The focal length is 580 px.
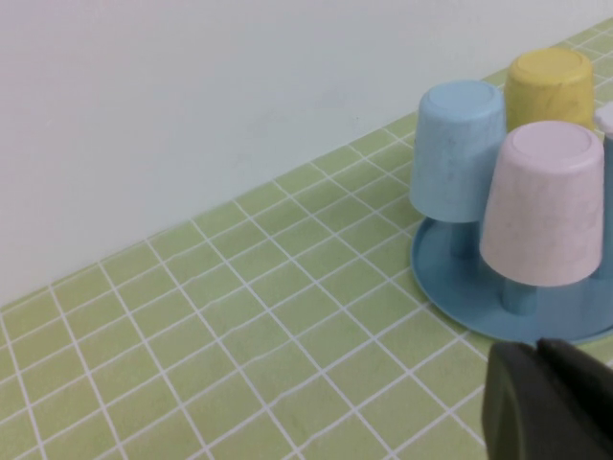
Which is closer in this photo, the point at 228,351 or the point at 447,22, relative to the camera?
the point at 228,351

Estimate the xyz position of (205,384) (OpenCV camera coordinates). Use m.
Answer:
(-0.078, 0.118, 0.467)

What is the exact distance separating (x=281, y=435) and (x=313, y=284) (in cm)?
15.4

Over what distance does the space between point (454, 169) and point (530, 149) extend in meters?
0.070

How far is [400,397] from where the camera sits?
16.81 inches

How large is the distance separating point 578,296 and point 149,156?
405mm

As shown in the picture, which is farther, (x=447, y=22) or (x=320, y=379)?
(x=447, y=22)

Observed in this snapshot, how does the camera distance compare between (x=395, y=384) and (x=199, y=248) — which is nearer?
(x=395, y=384)

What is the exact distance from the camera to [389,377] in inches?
17.46

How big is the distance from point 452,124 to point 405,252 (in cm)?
16.5

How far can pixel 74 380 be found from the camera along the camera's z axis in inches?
19.29

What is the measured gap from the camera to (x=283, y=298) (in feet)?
1.734

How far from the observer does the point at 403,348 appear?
0.460 meters

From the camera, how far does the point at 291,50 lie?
599mm

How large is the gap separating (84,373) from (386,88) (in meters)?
0.457

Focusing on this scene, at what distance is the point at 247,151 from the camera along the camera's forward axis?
0.635m

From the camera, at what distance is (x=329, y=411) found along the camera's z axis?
433mm

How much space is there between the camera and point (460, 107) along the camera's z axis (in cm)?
41.6

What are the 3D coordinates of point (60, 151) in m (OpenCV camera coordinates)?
(-0.216, -0.077, 0.524)

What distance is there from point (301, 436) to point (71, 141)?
0.326 metres

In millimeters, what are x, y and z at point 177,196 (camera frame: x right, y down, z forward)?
(-132, -43, 616)
